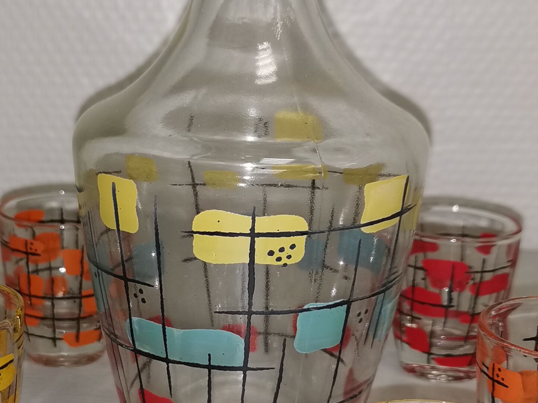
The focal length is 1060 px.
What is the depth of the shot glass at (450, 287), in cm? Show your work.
Edges: (476, 199), (432, 379)
Physical size: about 6.3 cm
Apparent size = sqrt((476 - 432)^2 + (379 - 199)^2) = 185 px
Distance from the camera = focal length * physical size / apparent size = 1060 * 6.3 / 185 = 36.1 cm
